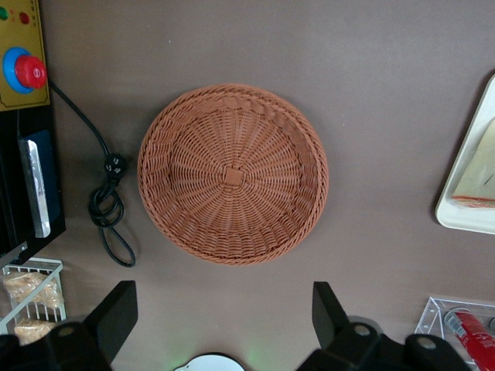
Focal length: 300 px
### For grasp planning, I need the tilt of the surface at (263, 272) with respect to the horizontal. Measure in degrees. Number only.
0

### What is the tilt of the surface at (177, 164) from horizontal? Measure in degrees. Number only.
1

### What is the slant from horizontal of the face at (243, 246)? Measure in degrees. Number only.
51

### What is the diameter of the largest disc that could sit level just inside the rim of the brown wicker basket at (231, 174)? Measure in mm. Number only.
275

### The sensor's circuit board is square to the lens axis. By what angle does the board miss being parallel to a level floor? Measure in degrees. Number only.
21

